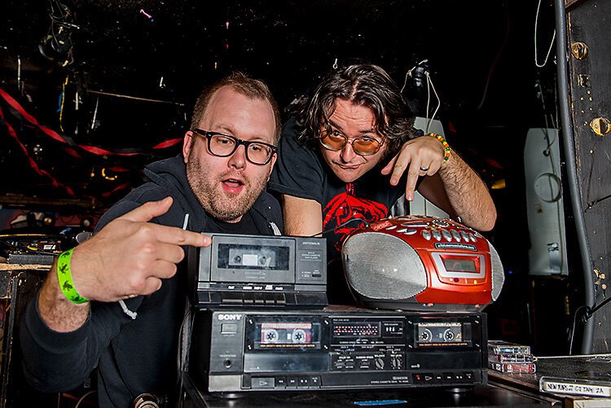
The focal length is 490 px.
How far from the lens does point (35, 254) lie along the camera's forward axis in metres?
2.10

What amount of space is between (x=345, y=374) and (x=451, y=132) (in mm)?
2911

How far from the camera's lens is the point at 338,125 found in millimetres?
1477

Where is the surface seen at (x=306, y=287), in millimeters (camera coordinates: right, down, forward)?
(2, 147, 864)

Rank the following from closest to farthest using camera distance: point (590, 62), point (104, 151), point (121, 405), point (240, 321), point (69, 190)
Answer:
1. point (240, 321)
2. point (121, 405)
3. point (590, 62)
4. point (104, 151)
5. point (69, 190)

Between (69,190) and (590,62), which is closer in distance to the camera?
(590,62)

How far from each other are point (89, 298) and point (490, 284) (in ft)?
2.29

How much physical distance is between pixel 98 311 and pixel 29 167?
4.64m

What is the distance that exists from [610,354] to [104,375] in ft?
4.01

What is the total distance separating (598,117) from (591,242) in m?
0.35

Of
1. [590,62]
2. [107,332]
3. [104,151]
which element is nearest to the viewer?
[107,332]

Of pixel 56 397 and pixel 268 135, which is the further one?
pixel 56 397

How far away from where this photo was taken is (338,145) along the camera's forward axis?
145cm

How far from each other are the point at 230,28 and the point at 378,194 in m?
1.57

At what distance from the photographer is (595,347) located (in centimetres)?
129

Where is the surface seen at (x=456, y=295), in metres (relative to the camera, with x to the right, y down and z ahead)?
(0.27, 0.16, 0.89)

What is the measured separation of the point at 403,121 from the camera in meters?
1.56

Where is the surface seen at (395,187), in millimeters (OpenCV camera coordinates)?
(298, -54, 1639)

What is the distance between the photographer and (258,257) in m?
0.84

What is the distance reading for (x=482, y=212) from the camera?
1.42 meters

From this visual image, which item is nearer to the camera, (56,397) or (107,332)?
(107,332)

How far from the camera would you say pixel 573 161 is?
1237mm

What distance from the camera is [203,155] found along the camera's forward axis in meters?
1.37
